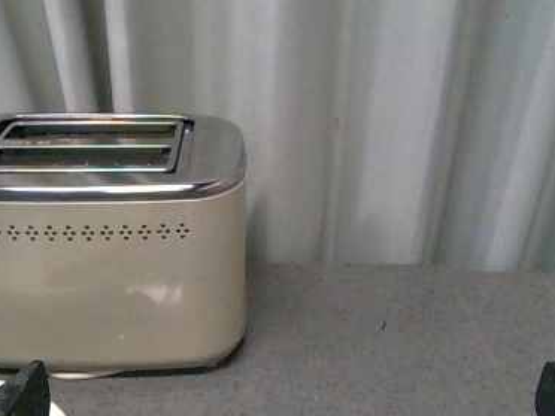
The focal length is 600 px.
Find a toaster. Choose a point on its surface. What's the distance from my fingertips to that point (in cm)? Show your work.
Where the fingertips would meet: pixel (278, 378), depth ≈ 10.0 cm
Toaster: pixel (84, 233), depth ≈ 42.1 cm
Ahead = object depth - fingertip depth = 42.1 - 10.0 = 32.1 cm
Right of the fingertips ≈ -11.3 cm
Down from the fingertips ≈ -3.0 cm
Distance = √(ahead² + right² + down²) = √(32.1² + (-11.3)² + (-3.0)²) = 34.2 cm
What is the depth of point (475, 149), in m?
0.63
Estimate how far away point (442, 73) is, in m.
0.54
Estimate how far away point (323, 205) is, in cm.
66.9
